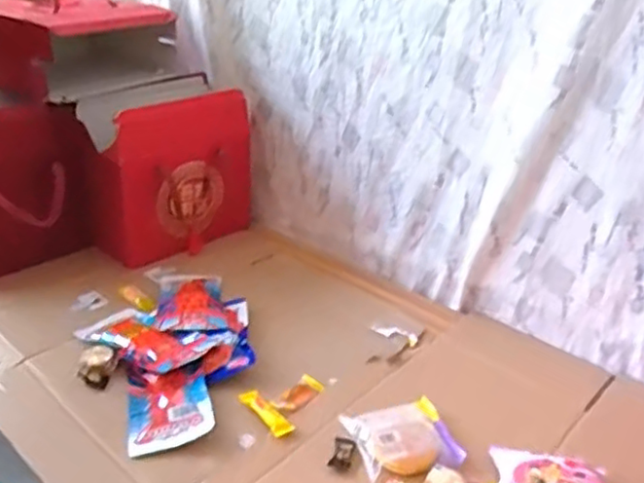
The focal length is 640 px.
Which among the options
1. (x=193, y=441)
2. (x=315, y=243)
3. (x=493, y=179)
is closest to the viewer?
(x=193, y=441)

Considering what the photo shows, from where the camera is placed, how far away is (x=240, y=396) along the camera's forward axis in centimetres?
77.5

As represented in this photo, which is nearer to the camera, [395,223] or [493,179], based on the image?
[493,179]

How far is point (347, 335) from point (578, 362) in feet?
1.053

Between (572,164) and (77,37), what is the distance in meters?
0.737

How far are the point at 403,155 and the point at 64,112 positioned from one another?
0.534m

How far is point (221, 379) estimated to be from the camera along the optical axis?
0.804 m

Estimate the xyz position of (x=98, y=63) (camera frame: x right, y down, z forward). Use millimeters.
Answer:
(-367, -292, 1057)

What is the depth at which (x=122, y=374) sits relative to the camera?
0.801 m

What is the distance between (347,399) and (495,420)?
0.593 feet

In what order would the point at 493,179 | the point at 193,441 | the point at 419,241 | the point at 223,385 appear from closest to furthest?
the point at 193,441 < the point at 223,385 < the point at 493,179 < the point at 419,241

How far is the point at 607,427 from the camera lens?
2.584 feet

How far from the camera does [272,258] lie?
1.109m

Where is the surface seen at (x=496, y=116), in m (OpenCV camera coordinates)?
(0.240, -0.172, 0.885)

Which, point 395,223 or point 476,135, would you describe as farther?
point 395,223

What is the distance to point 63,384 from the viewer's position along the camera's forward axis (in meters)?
0.789

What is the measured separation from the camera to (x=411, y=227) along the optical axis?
1025mm

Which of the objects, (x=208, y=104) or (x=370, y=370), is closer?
(x=370, y=370)

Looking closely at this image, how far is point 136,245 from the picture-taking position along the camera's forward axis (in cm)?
104.5

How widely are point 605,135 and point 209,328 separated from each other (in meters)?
0.564

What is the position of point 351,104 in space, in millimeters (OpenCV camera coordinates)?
(48, -219, 1033)

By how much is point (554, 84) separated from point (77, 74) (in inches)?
28.31

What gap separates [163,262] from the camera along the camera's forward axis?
106.0 centimetres
